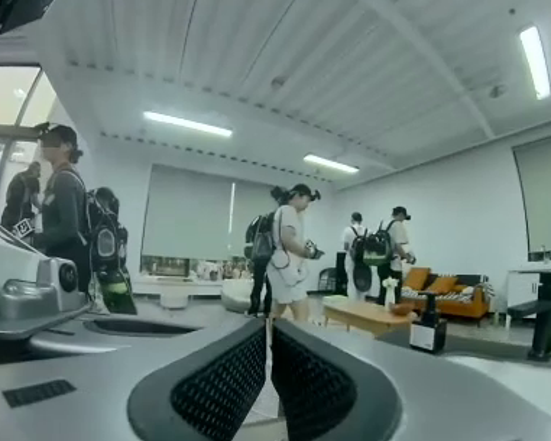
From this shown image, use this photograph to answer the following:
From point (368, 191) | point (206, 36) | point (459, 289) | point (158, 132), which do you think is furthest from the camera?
point (368, 191)

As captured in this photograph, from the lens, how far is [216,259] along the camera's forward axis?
440.8 cm

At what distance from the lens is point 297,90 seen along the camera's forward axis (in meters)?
2.39

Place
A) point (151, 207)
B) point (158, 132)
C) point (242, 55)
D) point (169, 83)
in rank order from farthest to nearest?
point (151, 207) → point (158, 132) → point (169, 83) → point (242, 55)

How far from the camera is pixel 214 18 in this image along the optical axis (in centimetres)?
142.2

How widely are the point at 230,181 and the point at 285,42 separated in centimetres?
326.5

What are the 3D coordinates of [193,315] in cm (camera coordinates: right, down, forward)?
(-120.8, 141.7, 296.5)

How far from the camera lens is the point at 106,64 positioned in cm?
174.1

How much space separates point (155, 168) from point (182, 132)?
1.08m

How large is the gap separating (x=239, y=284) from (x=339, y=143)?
2.95 meters

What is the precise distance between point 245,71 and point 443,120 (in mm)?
2846

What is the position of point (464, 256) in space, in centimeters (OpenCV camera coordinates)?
(307.1, 60.0, 290.6)

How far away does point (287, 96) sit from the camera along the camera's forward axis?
8.203ft

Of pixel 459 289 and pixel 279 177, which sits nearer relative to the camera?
pixel 459 289

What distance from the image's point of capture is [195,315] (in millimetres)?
3004

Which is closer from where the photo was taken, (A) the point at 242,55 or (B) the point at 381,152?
(A) the point at 242,55

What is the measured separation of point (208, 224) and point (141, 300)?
6.382 ft

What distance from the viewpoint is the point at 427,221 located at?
3.54 m

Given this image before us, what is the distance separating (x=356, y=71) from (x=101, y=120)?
3837 millimetres

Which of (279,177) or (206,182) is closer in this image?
(206,182)

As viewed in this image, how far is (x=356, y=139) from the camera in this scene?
3.45m

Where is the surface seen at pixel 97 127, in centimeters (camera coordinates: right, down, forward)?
(-313.4, -162.7, 301.2)

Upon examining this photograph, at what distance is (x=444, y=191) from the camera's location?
3.30 metres
